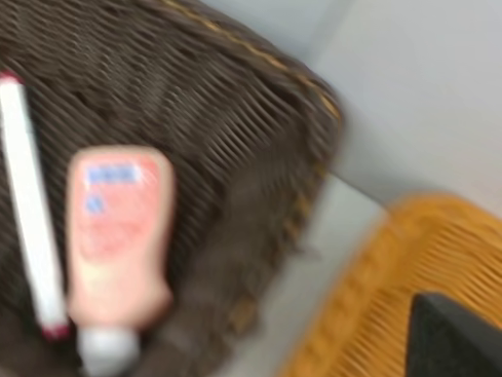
Would lining up on the slim white-pink marker at x=31, y=211 mean heading right?
Answer: No
How far must the fingertips go to be at the pink plastic bottle at x=117, y=231 (m)?
Answer: 0.187
How far away along the pointing direction is the slim white-pink marker at x=31, y=211 from the gripper fingertips (m)?
Answer: 0.200
